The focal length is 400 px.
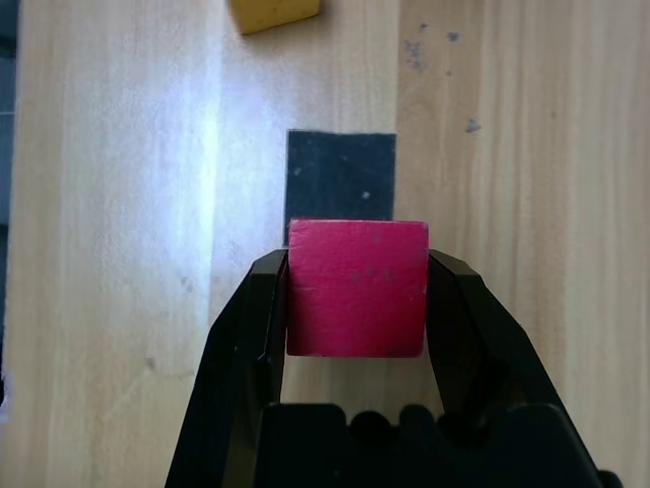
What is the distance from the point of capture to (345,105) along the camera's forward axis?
18.3cm

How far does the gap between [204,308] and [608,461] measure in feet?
0.64

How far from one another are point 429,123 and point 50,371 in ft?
0.67

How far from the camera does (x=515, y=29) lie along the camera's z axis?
18.2 centimetres

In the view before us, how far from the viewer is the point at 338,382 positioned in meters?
0.18

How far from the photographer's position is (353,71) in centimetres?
18.3

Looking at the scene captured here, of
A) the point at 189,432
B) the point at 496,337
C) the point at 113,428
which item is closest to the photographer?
the point at 189,432

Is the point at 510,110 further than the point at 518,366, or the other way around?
the point at 510,110

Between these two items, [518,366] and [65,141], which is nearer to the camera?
[518,366]

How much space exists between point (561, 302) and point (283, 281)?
5.47 inches

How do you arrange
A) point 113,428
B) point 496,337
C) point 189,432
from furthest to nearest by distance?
1. point 113,428
2. point 496,337
3. point 189,432

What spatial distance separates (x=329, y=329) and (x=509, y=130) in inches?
5.14

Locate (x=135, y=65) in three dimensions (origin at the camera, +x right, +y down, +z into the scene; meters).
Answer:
(-0.085, -0.081, 0.182)

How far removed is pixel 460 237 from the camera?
0.595 ft

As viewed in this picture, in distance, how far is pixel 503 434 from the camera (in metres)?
0.06

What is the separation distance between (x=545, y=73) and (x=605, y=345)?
0.416 ft

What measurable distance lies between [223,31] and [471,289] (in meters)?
0.16

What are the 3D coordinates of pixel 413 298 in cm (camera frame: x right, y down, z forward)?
(2.7, 1.6, 11.7)

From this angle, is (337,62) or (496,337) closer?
(496,337)

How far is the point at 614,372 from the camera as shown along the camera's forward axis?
0.18 m

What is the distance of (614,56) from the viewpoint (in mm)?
182

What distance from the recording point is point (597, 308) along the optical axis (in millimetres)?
181

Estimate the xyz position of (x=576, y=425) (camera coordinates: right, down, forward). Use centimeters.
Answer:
(11.7, 8.3, 18.1)
